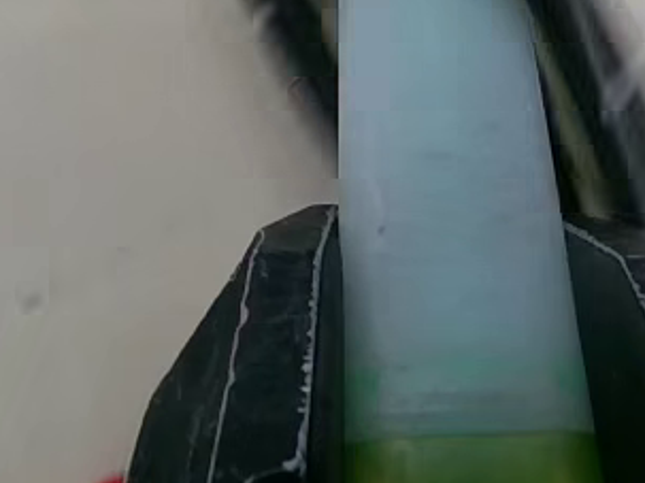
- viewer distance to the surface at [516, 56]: 9.5 centimetres.
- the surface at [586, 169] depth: 10.0 centimetres.
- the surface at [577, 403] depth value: 7.8 centimetres.
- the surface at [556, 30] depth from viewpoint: 9.8 centimetres.
